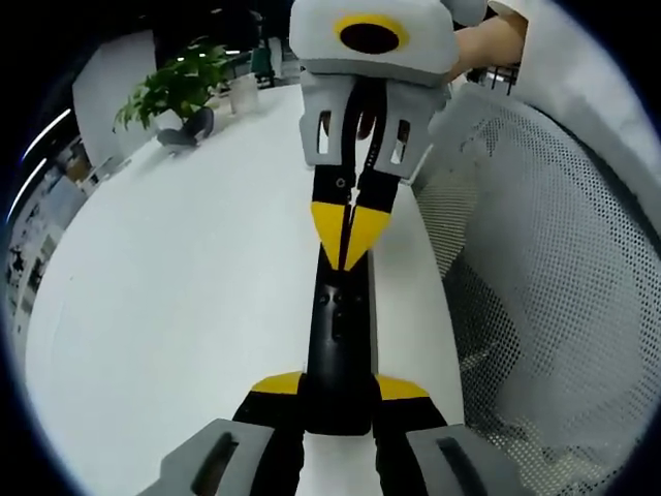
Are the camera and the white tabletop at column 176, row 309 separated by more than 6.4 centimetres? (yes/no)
Yes
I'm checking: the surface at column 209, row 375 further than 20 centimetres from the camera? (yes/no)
No
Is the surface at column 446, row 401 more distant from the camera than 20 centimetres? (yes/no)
No
